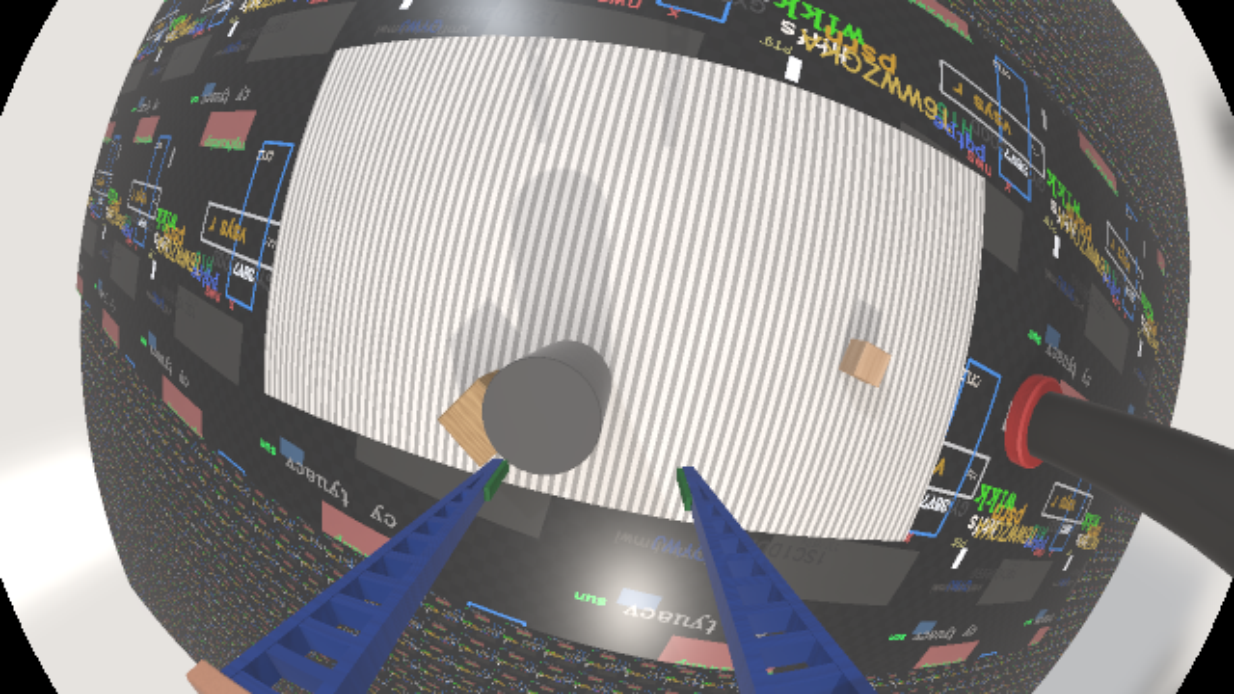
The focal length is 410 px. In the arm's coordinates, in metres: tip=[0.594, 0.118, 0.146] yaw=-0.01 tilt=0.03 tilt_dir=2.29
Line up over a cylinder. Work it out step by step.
Cylinder: at (548, 407)
Going straight down, the gripper lands at: (610, 396)
Error right in the picture ≈ -0.023 m
Error up in the picture ≈ 0.013 m (measured parallel to the ground, though from here the point appears below the landing spot)
Picture right, in the arm's axes = (cos(yaw), sin(yaw)) = (cos(-0.01), sin(-0.01)) = (1.000, -0.010)
Picture up, in the arm's axes = (-sin(yaw), cos(yaw)) = (0.010, 1.000)
Move = error right × picture right + error up × picture up = -0.023 × (1.000, -0.010) + 0.013 × (0.010, 1.000) = (-0.023, 0.013) m
Target = tip + move = (0.594, 0.118) + (-0.023, 0.013) = (0.571, 0.131) m
Length of the move = √((-0.023)² + 0.013²) = 0.026 m
Lined up already (within 0.02 m)? 0.026 ≥ 0.02, so no
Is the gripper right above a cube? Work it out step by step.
Cube: at (864, 361)
Going straight down, the gripper lands at: (610, 396)
Error right in the picture ≈ 0.164 m
Error up in the picture ≈ 0.031 m
Picture right, in the arm's axes = (cos(yaw), sin(yaw)) = (cos(-0.01), sin(-0.01)) = (1.000, -0.010)
Picture up, in the arm's axes = (-sin(yaw), cos(yaw)) = (0.010, 1.000)
Move = error right × picture right + error up × picture up = 0.164 × (1.000, -0.010) + 0.031 × (0.010, 1.000) = (0.164, 0.029) m
Target = tip + move = (0.594, 0.118) + (0.164, 0.029) = (0.758, 0.147) m
Length of the move = √(0.164² + 0.029²) = 0.167 m
Lined up (within 0.02 m)? 0.167 ≥ 0.02, so no
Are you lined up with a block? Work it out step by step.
Block: at (469, 421)
Going straight down, the gripper lands at: (610, 396)
Error right in the picture ≈ -0.080 m
Error up in the picture ≈ -0.010 m
Picture right, in the arm's axes = (cos(yaw), sin(yaw)) = (cos(-0.01), sin(-0.01)) = (1.000, -0.010)
Picture up, in the arm's axes = (-sin(yaw), cos(yaw)) = (0.010, 1.000)
Move = error right × picture right + error up × picture up = -0.080 × (1.000, -0.010) + (-0.010) × (0.010, 1.000) = (-0.080, -0.009) m
Target = tip + move = (0.594, 0.118) + (-0.080, -0.009) = (0.514, 0.109) m
Length of the move = √((-0.080)² + (-0.009)²) = 0.081 m
Lined up (within 0.02 m)? 0.081 ≥ 0.02, so no
